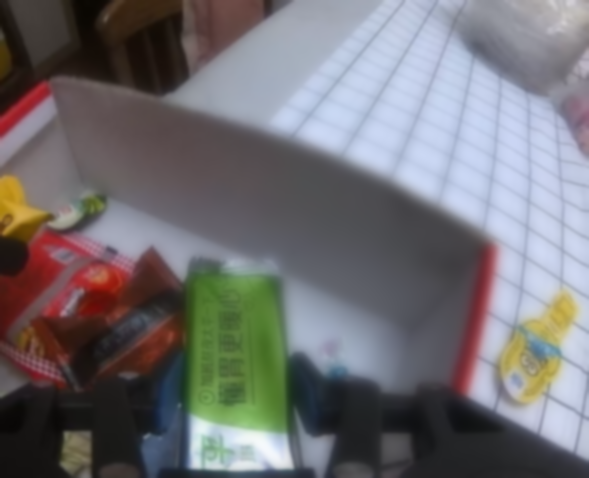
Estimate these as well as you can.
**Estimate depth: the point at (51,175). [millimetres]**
Approximately 239 mm.

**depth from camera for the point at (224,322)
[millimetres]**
Approximately 142 mm.

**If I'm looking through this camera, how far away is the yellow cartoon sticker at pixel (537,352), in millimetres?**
Approximately 247 mm.

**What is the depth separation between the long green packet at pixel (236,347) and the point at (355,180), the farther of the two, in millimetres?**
Approximately 49 mm.

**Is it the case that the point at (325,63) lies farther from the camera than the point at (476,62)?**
No.

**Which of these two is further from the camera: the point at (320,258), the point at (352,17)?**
The point at (352,17).

